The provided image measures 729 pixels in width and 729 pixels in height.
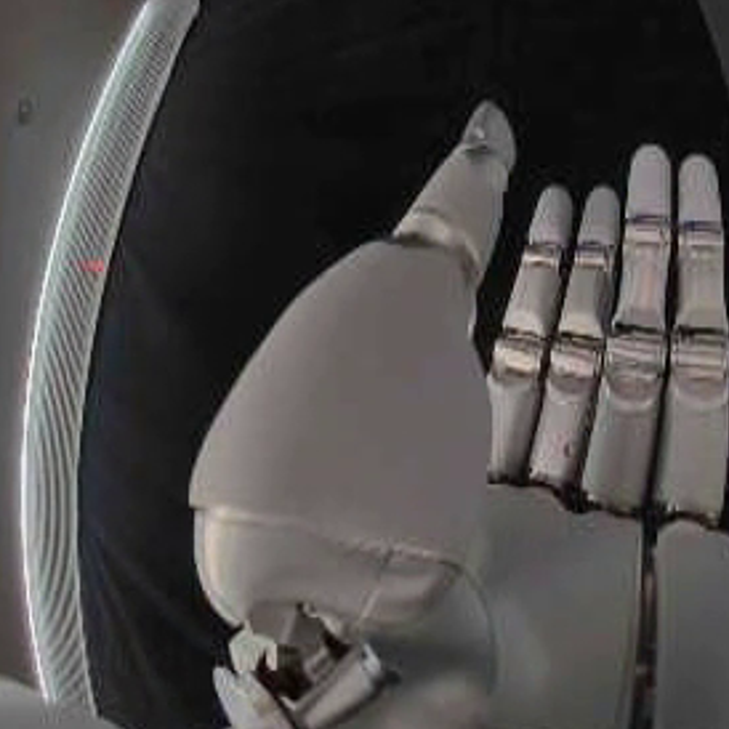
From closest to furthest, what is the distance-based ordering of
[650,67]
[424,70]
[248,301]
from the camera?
1. [650,67]
2. [424,70]
3. [248,301]

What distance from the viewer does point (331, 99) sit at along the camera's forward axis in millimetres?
799

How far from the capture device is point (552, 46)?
54.3 cm

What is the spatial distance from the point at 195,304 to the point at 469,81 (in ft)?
2.76

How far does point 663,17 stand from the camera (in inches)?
16.33

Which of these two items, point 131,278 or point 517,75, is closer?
point 517,75

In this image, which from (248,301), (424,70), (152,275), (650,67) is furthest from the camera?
(152,275)

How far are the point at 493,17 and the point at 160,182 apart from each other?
45.94 inches

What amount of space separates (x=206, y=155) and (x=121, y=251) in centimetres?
52.8

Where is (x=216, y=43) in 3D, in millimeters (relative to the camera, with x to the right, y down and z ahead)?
(-613, -914, 1103)

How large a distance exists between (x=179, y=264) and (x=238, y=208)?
26.4 cm

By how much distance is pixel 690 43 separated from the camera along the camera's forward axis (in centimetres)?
38.9

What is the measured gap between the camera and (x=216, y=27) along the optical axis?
3.693ft

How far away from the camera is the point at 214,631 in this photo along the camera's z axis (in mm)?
835

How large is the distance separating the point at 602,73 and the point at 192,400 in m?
1.15

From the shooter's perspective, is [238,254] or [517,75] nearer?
[517,75]

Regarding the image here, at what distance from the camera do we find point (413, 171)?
0.68m

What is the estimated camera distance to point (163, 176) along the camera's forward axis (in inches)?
45.15

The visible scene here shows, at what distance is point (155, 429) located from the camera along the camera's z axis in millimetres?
1022

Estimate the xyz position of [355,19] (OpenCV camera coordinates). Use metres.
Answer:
(-0.061, -0.729, 0.791)

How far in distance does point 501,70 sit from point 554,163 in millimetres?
217

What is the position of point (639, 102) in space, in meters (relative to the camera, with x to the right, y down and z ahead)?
(0.502, -0.378, 0.455)

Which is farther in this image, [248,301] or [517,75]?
[248,301]
